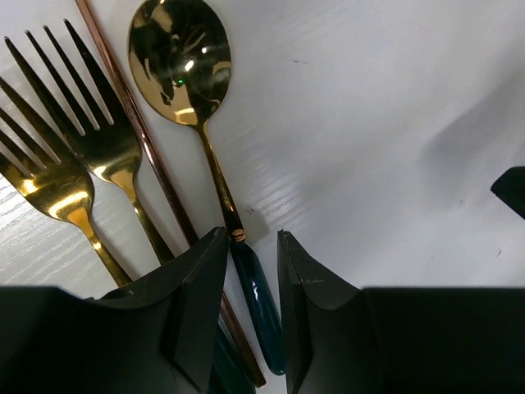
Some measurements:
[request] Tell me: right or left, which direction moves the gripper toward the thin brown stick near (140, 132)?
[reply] Left
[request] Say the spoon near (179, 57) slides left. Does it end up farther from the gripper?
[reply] Yes
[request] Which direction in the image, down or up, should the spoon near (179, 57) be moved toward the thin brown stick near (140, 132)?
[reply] Down
